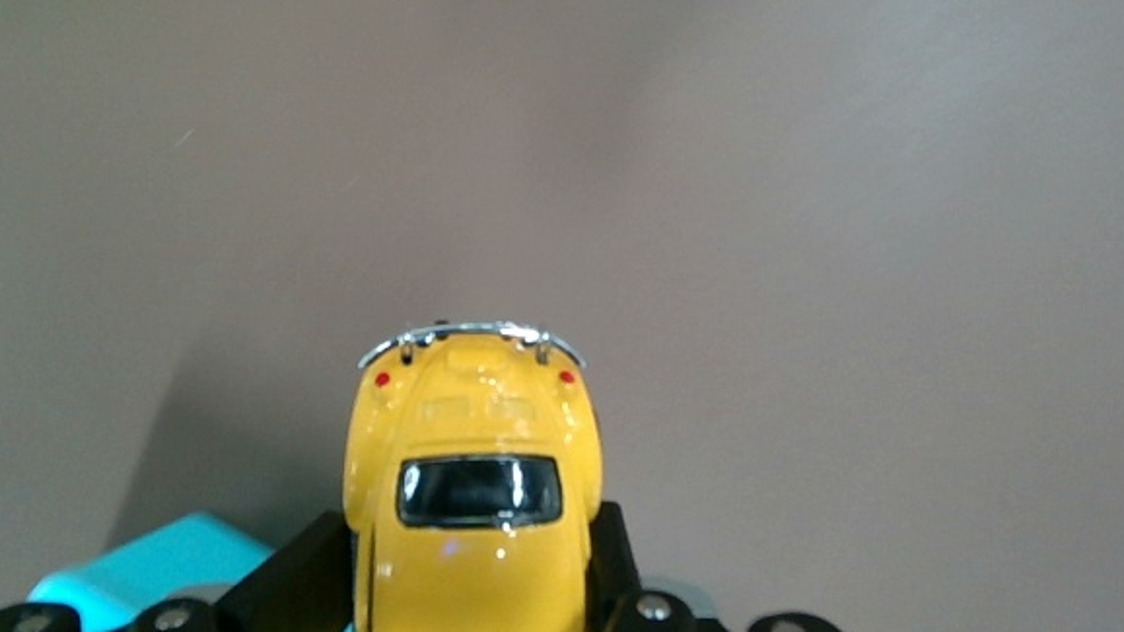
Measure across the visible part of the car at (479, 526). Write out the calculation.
Actual size ≈ 4.2 cm
Edges: (351, 526), (588, 526)
Apparent size = 588 − 351 = 237 px
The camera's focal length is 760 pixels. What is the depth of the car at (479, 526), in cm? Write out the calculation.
Depth = focal length × actual size ÷ apparent size = 760 × 4.2 ÷ 237 = 13.5 cm
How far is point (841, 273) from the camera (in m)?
0.355
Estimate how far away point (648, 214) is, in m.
0.366
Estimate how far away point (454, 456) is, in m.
0.124
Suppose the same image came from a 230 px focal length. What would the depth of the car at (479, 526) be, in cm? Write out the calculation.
Depth = focal length × actual size ÷ apparent size = 230 × 4.2 ÷ 237 = 4.1 cm
